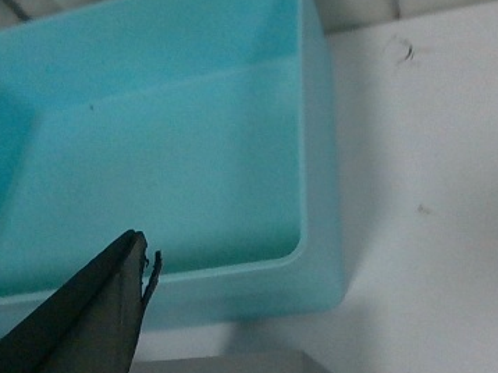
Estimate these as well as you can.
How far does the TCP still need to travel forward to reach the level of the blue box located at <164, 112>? 34.6 cm
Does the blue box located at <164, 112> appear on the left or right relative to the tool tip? Left
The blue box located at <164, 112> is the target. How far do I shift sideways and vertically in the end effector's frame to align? 13.1 cm to the left; 17.5 cm down
